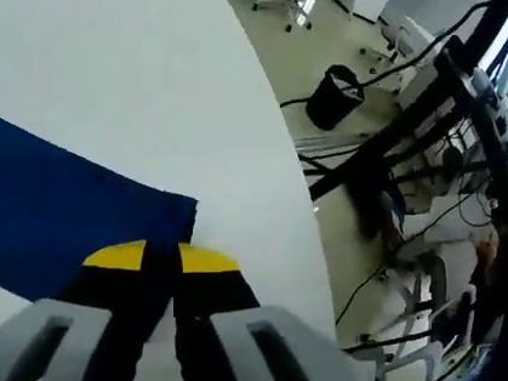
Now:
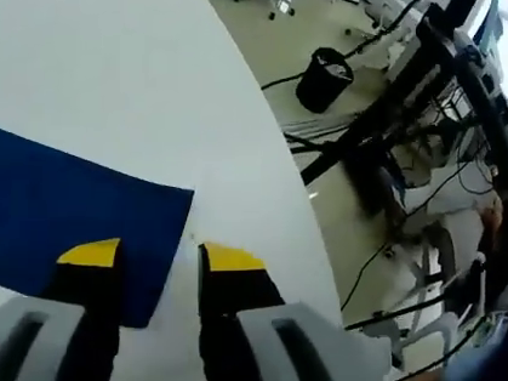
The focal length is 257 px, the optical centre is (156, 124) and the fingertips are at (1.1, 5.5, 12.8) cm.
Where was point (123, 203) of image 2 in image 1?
[126, 207]
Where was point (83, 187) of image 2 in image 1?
[87, 189]
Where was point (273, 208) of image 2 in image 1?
[281, 225]
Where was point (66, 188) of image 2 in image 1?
[69, 189]
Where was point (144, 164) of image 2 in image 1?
[151, 169]
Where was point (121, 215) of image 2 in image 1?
[125, 220]
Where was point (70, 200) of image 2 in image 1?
[74, 202]
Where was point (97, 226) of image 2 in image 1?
[101, 230]
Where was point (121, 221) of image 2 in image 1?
[125, 226]
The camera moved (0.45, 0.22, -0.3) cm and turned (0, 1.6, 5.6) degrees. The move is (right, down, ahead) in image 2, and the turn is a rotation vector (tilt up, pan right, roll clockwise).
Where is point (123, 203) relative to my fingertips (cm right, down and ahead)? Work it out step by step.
Same point in image 1: (126, 207)
Lens distortion: small
Corrected for the turn = (126, 207) rotated by (0, -1.6, -5.6) degrees = (127, 210)
Disparity in y = 210 − 203 = 7 px, too small to triangulate
Depth by eye ≈ 14.8 cm
Right of the camera ≈ -2.0 cm
Down from the camera ≈ 4.7 cm
From the fingertips = (right, down, depth) − fingertips = (-2.0, 4.7, 14.8) − (1.1, 5.5, 12.8) = (-3.1, -0.8, 2.0) cm
Would the fingertips close on that exact spot? no
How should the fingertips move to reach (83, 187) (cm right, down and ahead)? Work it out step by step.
Same point in image 1: (87, 189)
Lens distortion: small
Corrected for the turn = (87, 189) rotated by (0, -1.6, -5.6) degrees = (86, 196)
Disparity in y = 196 − 187 = 9 px, too small to triangulate
Depth by eye ≈ 15.1 cm
Right of the camera ≈ -4.6 cm
Down from the camera ≈ 3.9 cm
From the fingertips = (right, down, depth) − fingertips = (-4.6, 3.9, 15.1) − (1.1, 5.5, 12.8) = (-5.7, -1.6, 2.3) cm
Would the fingertips close on that exact spot? no
